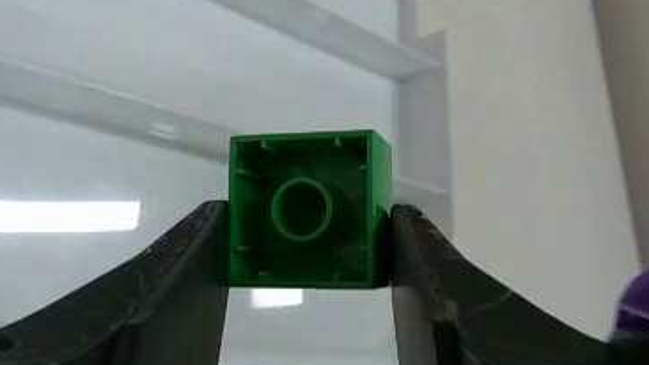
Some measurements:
The smaller green brick has a depth from the camera of 0.15m.
For the smaller green brick, the width is 0.03m.
